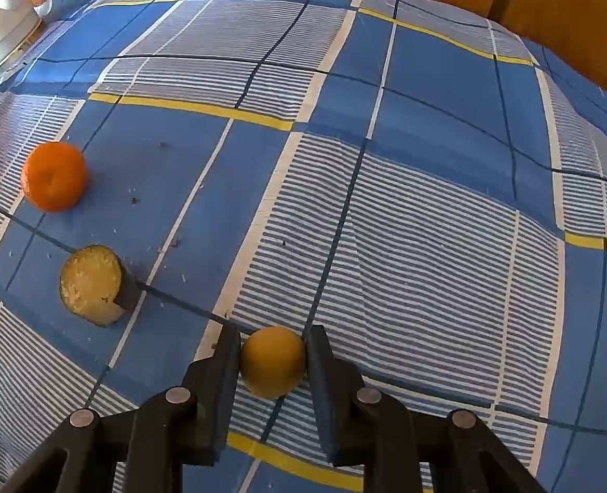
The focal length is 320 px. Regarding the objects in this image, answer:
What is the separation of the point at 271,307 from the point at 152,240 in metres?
0.07

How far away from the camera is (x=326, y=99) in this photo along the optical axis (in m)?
0.17

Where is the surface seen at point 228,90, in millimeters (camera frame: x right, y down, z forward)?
(-46, -99, 180)

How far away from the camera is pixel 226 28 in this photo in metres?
0.21

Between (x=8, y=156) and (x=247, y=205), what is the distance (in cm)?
21.7

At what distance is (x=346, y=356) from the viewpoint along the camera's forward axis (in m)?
0.13

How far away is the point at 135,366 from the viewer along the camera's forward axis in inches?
4.82

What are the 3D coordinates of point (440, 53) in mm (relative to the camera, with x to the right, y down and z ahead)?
(111, -150, 201)

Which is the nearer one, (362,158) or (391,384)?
(391,384)

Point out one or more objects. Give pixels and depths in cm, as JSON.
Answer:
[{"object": "mandarin", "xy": [54, 176], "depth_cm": 13.0}, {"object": "small yellow round fruit", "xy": [272, 362], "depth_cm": 10.7}]

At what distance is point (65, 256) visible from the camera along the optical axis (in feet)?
0.46

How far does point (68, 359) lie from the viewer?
12.1cm

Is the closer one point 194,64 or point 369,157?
point 369,157

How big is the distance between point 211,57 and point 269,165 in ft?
0.36

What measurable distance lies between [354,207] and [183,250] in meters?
0.09

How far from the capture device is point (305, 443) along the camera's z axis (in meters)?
0.11

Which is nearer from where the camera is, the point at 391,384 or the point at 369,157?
the point at 391,384

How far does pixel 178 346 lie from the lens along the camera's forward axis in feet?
0.42
